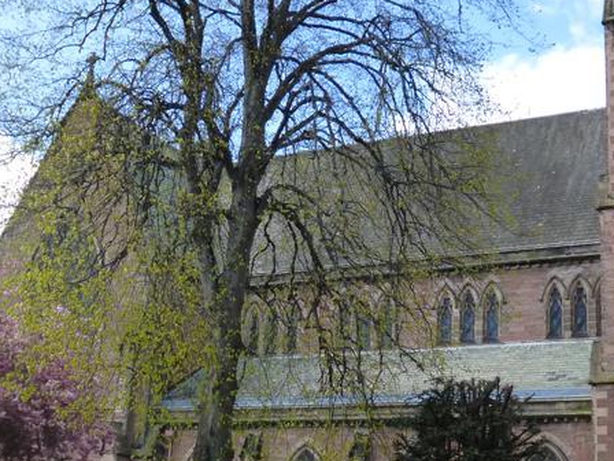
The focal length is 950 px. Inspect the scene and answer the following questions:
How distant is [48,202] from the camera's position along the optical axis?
17455mm

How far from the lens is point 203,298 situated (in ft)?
62.6

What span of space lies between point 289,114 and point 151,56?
366 cm

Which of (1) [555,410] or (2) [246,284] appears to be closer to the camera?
(2) [246,284]

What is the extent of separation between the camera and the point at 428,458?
54.4ft

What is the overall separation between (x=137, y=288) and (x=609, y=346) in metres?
14.2

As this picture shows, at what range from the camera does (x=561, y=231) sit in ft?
106

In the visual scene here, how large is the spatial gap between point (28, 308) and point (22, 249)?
1.13 metres

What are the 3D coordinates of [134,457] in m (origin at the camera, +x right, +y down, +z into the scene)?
(-5.89, 7.81, 32.70)

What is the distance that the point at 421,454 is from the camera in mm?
16707

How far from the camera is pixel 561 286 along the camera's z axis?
1245 inches

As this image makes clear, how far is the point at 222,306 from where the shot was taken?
1866 cm

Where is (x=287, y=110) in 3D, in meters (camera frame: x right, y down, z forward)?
(-0.40, -2.53, 20.62)

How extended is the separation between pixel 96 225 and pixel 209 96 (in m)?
3.34

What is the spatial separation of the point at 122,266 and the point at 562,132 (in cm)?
2267

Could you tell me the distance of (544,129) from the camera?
123ft

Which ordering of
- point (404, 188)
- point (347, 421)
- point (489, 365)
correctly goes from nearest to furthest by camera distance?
point (404, 188)
point (347, 421)
point (489, 365)

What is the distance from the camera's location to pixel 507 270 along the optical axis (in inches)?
1286

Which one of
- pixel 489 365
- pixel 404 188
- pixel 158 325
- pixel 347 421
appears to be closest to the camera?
pixel 158 325

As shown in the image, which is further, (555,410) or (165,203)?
(555,410)

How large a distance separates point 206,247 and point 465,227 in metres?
5.15

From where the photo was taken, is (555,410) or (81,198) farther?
(555,410)

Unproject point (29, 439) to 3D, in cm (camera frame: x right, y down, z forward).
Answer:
(-776, 588, 2689)
